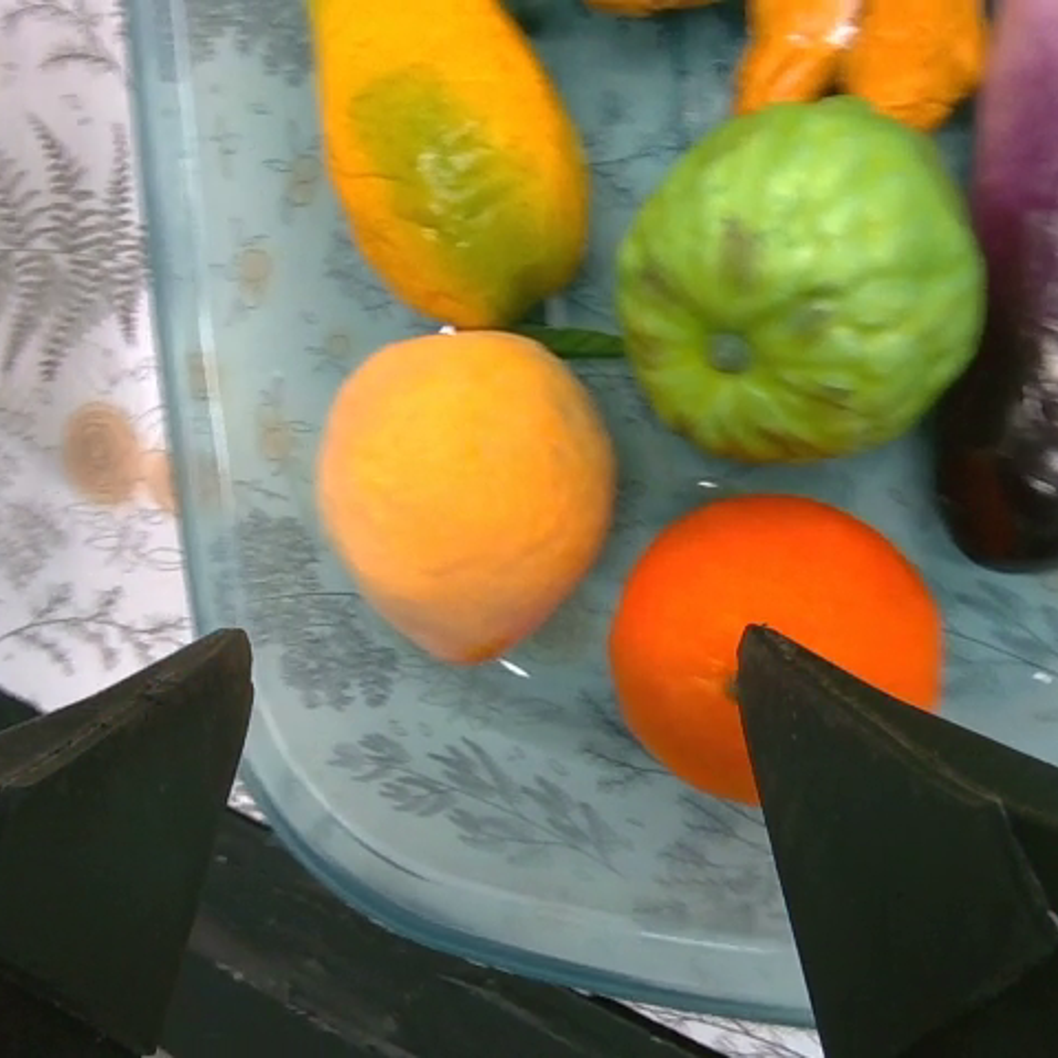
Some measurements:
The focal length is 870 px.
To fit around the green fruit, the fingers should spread 2.7 inches.
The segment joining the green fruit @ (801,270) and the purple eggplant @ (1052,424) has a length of 2.6 inches.
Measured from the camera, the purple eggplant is 6.9 inches away.
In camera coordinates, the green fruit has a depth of 6.1 inches.
